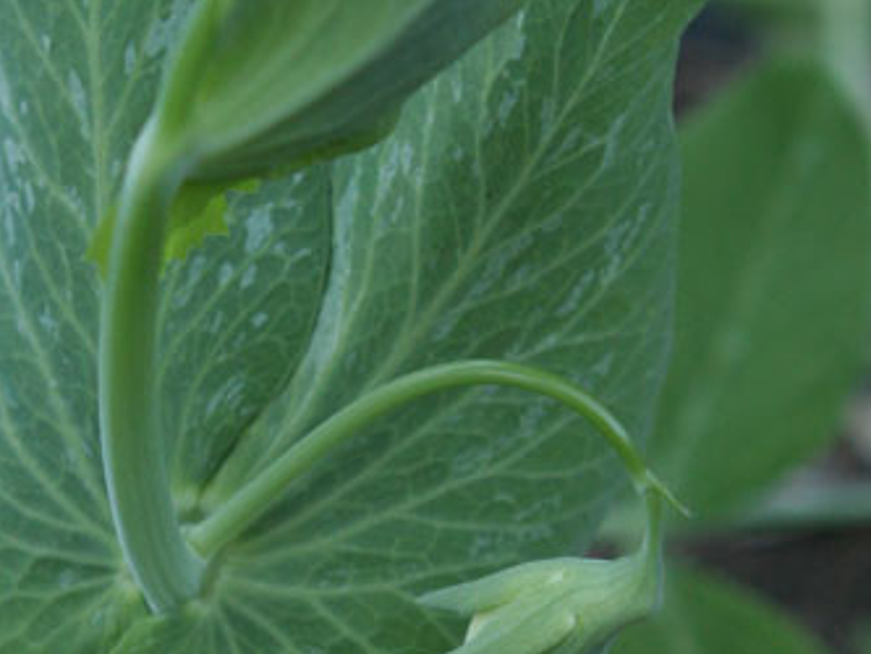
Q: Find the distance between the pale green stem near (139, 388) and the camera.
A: It's roughly 22.8 centimeters from the lens.
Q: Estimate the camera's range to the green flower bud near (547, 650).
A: It's about 22.8 centimeters away.
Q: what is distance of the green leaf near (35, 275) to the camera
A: 24.6 centimeters from the camera.
